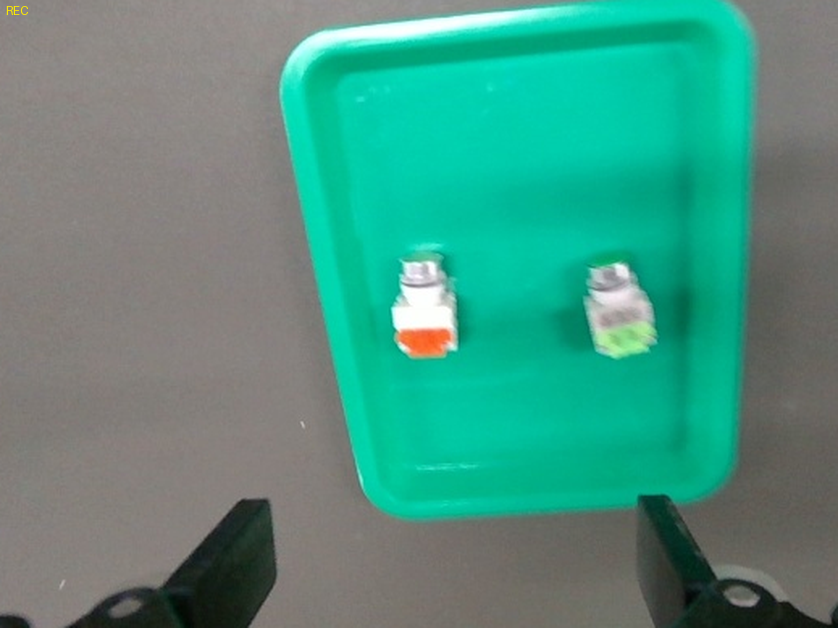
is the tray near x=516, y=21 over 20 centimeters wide yes
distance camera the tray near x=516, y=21 The depth is 34.1 centimeters.
